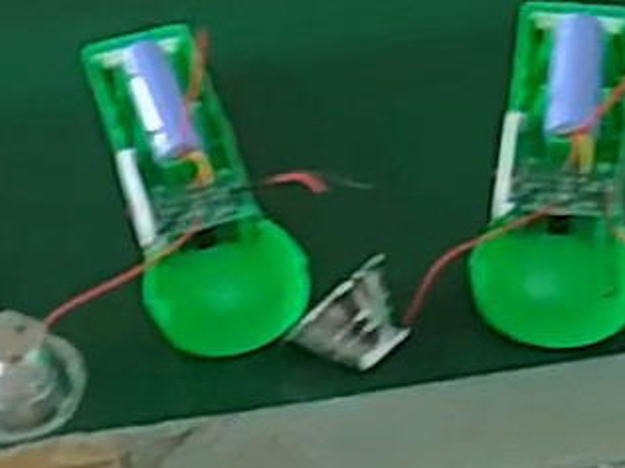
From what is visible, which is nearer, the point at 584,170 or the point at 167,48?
the point at 584,170

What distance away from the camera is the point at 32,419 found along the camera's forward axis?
0.416 meters

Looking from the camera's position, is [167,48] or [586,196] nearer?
[586,196]

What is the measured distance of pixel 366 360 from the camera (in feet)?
1.349

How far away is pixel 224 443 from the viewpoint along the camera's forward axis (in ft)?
1.317

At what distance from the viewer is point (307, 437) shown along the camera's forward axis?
40.4 cm

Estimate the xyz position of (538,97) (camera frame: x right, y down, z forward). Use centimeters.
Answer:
(7.7, -4.6, 46.4)

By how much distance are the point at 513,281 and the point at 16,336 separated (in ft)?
0.525

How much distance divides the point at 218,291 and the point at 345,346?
0.055 m

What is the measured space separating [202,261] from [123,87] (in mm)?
80

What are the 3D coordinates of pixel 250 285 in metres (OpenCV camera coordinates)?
(-0.021, 0.017, 0.436)

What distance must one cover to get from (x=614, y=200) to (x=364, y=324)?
0.090m

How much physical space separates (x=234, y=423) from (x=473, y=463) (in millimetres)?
74

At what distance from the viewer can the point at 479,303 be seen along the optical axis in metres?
0.413

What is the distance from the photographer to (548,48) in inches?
18.76

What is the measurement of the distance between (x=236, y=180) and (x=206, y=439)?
0.093 meters

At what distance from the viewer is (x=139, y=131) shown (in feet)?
1.526

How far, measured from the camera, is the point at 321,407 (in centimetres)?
40.9

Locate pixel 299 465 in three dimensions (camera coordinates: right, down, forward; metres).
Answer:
(-0.004, 0.071, 0.398)

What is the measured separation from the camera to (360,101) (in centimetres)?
119.8
